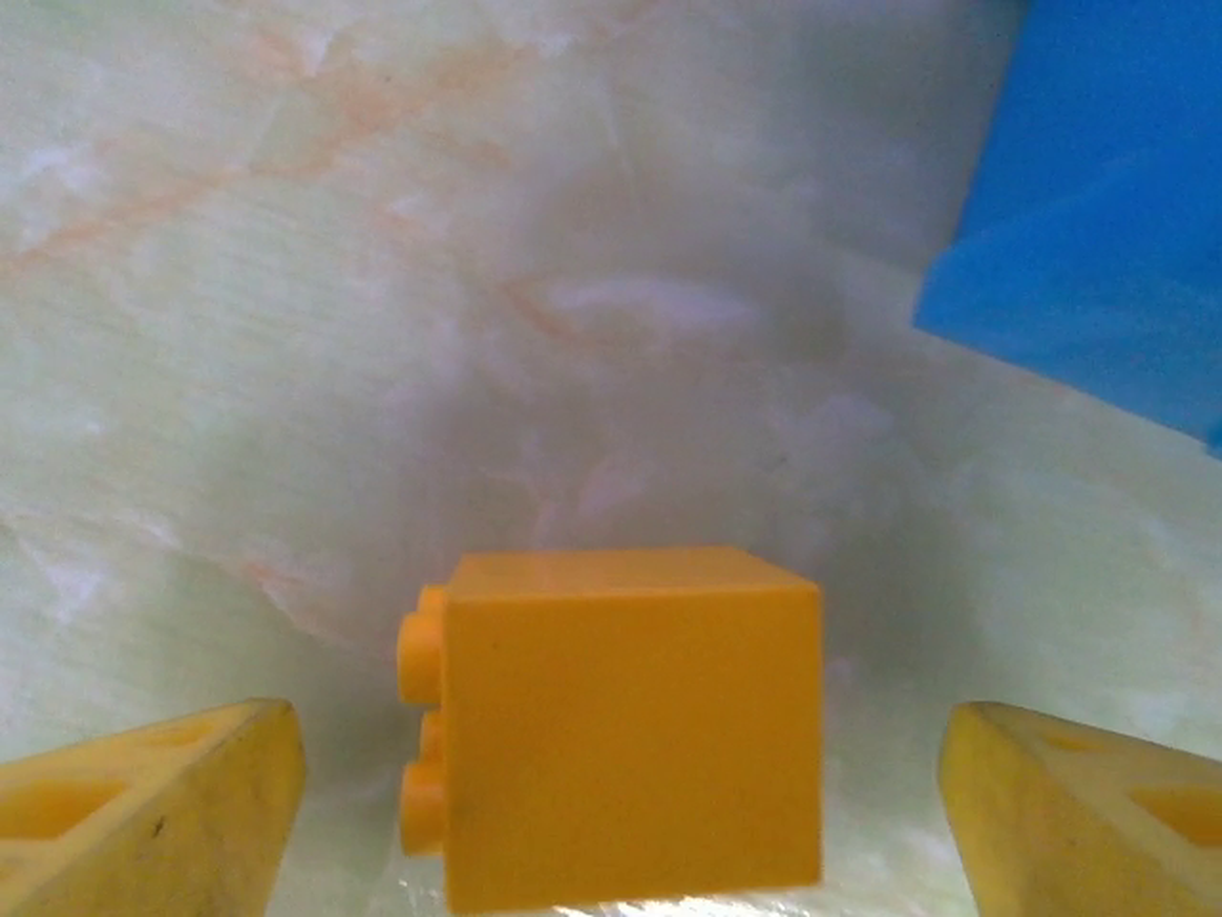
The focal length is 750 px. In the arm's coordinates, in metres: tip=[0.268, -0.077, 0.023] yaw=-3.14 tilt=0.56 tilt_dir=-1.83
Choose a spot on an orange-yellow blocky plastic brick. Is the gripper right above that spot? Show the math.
Orange-yellow blocky plastic brick: at (632, 726)
Spot straight below the gripper: (619, 692)
Offset right in the image: about -0.002 m
Offset up in the image: about 0.003 m
Image right, in the arm's axes = (cos(yaw), sin(yaw)) = (cos(-3.14), sin(-3.14)) = (-1.000, -0.002)
Image up, in the arm's axes = (-sin(yaw), cos(yaw)) = (0.002, -1.000)
Move = offset right * image right + offset up * image up = -0.002 * (-1.000, -0.002) + 0.003 * (0.002, -1.000) = (0.002, -0.003) m
Goal = tip + move = (0.268, -0.077) + (0.002, -0.003) = (0.270, -0.080) m
Distance to move = sqrt(0.002^2 + (-0.003)^2) = 0.004 m
Lined up (within 0.02 m)? 0.004 < 0.02, so yes
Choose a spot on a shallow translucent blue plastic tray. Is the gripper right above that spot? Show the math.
Shallow translucent blue plastic tray: at (1108, 211)
Spot straight below the gripper: (619, 692)
Offset right in the image: about 0.032 m
Offset up in the image: about 0.049 m
Image right, in the arm's axes = (cos(yaw), sin(yaw)) = (cos(-3.14), sin(-3.14)) = (-1.000, -0.002)
Image up, in the arm's axes = (-sin(yaw), cos(yaw)) = (0.002, -1.000)
Move = offset right * image right + offset up * image up = 0.032 * (-1.000, -0.002) + 0.049 * (0.002, -1.000) = (-0.032, -0.049) m
Goal = tip + move = (0.268, -0.077) + (-0.032, -0.049) = (0.236, -0.126) m
Distance to move = sqrt((-0.032)^2 + (-0.049)^2) = 0.059 m
Lined up (within 0.02 m)? 0.059 >= 0.02, so no
